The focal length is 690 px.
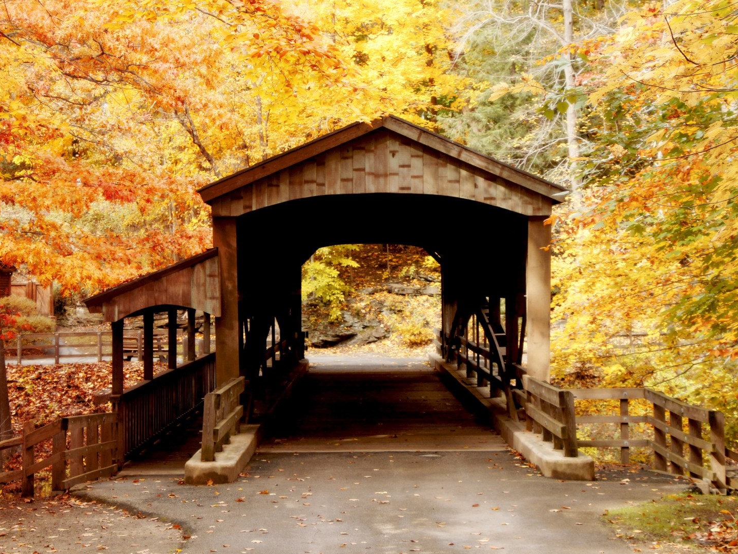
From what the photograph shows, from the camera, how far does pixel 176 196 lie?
1303 cm

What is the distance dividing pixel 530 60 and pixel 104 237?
513 inches

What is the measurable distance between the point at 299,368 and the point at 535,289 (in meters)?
8.47

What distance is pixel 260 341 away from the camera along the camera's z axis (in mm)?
11547

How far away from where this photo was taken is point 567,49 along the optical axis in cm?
870

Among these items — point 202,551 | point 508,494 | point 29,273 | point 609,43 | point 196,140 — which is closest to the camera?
point 202,551

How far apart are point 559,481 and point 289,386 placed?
6972 mm

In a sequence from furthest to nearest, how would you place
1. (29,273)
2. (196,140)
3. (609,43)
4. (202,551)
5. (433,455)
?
(196,140), (29,273), (609,43), (433,455), (202,551)

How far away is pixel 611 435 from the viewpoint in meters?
14.7

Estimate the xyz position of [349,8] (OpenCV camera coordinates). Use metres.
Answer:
(-0.51, -7.02, 18.03)

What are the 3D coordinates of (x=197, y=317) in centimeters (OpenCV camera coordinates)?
(-631, 148, 2549)

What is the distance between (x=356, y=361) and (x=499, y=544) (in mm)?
15960

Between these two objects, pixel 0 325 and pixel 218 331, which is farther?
pixel 0 325

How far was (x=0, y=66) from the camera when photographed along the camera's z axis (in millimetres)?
10667

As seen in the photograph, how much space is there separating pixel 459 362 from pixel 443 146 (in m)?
8.16

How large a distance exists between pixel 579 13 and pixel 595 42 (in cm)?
1192

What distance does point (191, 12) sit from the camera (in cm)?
1485

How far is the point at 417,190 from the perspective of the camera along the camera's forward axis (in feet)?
28.9

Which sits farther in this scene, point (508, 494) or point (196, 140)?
point (196, 140)

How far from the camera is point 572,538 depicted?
5018mm

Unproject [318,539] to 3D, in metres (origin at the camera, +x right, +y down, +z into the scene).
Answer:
(-0.38, 1.99, 5.23)

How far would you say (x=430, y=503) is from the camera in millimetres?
6333

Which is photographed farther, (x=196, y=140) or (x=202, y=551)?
(x=196, y=140)
